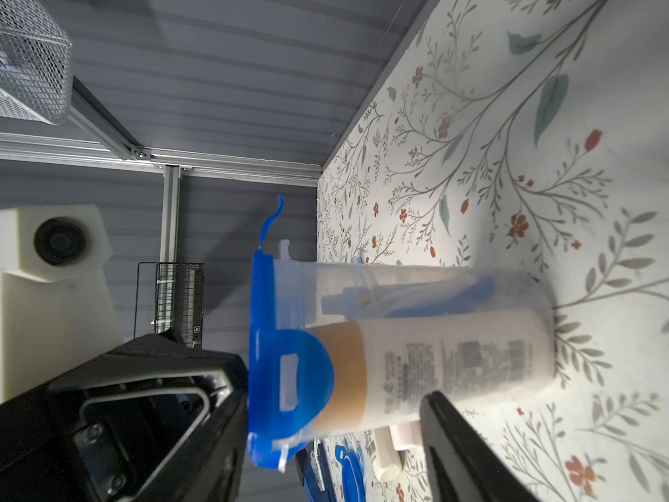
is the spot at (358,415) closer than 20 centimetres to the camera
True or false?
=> true
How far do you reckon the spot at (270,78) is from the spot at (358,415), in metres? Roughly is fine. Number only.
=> 0.45
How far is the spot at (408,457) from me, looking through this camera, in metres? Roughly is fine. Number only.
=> 0.28
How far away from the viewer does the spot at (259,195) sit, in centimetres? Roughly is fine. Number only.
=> 78
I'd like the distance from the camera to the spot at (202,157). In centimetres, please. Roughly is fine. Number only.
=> 72
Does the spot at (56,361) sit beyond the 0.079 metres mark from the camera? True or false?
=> true
